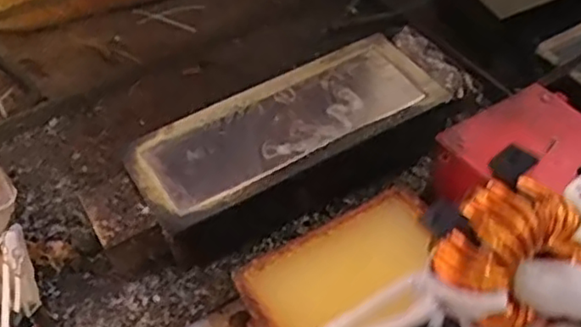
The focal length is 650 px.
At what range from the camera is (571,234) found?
340mm

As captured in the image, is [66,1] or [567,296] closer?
[567,296]

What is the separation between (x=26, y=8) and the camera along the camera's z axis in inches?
40.05

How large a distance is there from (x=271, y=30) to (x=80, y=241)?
17.61 inches

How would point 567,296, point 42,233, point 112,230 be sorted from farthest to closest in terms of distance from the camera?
point 42,233, point 112,230, point 567,296

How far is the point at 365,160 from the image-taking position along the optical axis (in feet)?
2.312

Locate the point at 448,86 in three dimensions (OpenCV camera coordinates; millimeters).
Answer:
(172, -83, 732)

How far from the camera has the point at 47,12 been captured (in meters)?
1.023

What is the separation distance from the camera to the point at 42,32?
3.352 feet

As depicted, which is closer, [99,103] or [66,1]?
[99,103]

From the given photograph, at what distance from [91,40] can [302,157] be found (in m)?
0.496

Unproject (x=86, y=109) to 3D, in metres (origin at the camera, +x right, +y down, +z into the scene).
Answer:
(-0.271, -0.071, 0.869)

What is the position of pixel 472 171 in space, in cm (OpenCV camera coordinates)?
(16.8, 0.8, 61.1)

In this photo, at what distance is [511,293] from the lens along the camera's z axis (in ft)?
1.106

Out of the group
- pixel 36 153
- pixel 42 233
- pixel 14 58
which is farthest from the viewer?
pixel 14 58

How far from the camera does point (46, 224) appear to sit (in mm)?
732

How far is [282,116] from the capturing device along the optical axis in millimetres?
718

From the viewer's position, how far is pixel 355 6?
0.988 m

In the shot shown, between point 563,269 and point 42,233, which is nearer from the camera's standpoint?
point 563,269

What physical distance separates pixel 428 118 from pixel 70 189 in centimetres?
42.3

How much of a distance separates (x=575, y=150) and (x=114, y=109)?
0.553 m

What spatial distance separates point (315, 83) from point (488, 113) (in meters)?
0.201

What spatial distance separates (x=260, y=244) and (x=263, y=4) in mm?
457
